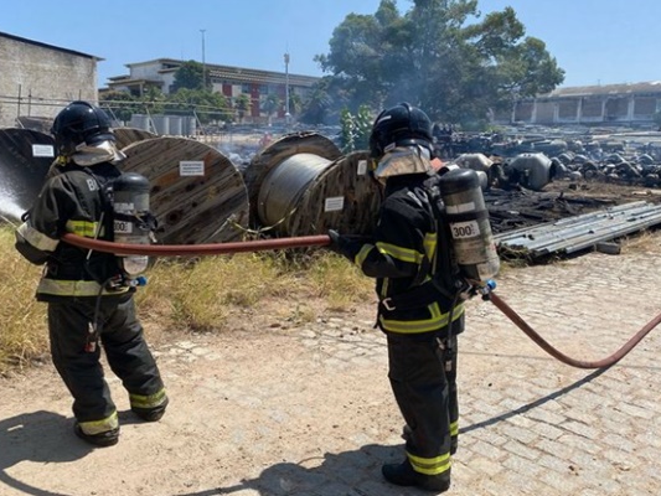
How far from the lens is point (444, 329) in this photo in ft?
10.4

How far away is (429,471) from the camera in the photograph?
3.18 m

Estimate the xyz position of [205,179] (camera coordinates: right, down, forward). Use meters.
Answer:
(-1.39, -0.76, 7.25)

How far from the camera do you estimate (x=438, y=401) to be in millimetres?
3139

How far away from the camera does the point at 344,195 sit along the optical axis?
790 centimetres

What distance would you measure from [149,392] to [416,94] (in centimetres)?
4084

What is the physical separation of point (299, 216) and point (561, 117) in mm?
76271

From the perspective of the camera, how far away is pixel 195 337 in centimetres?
542

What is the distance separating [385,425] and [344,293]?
2848 mm

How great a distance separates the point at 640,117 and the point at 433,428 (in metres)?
77.4

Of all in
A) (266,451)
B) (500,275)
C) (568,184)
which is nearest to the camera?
(266,451)

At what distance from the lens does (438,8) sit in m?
42.5

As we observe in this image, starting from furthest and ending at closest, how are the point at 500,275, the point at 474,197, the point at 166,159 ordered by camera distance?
the point at 500,275, the point at 166,159, the point at 474,197

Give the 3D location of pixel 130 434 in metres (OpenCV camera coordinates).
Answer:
(-1.14, 1.07, 3.73)

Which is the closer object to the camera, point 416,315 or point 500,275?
point 416,315

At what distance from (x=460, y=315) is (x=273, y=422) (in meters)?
1.40

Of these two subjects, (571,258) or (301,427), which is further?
(571,258)

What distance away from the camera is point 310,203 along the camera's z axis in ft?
24.9

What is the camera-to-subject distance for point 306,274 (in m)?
7.43

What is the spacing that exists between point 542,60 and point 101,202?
155 ft

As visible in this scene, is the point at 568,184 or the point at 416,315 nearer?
the point at 416,315

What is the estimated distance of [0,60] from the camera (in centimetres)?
2671

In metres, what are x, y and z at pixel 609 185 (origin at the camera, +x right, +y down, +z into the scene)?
(7.92, -1.78, 18.71)
